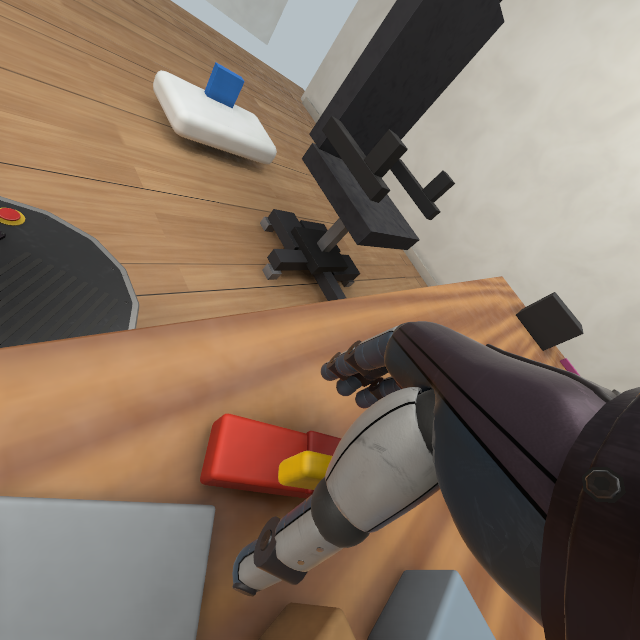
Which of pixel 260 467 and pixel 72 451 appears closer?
pixel 72 451

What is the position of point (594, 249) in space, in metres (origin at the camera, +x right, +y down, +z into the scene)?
(1.903, -0.489, 2.054)

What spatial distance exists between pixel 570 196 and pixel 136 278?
2.730 metres

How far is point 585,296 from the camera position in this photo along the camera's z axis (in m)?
2.116

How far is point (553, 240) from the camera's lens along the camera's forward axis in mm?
2187

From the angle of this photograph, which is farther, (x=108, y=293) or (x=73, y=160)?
(x=73, y=160)

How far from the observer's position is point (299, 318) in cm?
25.8

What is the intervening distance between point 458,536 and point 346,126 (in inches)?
54.00

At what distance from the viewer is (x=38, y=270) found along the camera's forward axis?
60.2cm

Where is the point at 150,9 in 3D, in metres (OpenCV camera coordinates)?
(-1.255, -2.299, 2.193)

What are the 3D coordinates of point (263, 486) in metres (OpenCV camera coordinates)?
(-0.028, 0.084, 0.149)

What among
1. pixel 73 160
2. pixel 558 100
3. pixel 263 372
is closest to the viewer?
pixel 263 372

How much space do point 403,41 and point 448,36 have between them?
212 millimetres

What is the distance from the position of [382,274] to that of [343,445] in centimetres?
228.0

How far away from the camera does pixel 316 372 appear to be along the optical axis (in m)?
0.236

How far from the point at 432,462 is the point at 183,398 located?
5.47 inches

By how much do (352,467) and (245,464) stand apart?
9.1 cm

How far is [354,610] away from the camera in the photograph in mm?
160

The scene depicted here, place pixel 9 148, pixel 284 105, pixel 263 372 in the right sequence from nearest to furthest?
pixel 263 372 < pixel 9 148 < pixel 284 105

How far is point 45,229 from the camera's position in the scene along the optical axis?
2.142ft

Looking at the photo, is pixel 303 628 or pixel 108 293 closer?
pixel 303 628

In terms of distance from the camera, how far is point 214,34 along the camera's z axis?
278.5 cm

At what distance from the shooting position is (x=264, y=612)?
136 millimetres
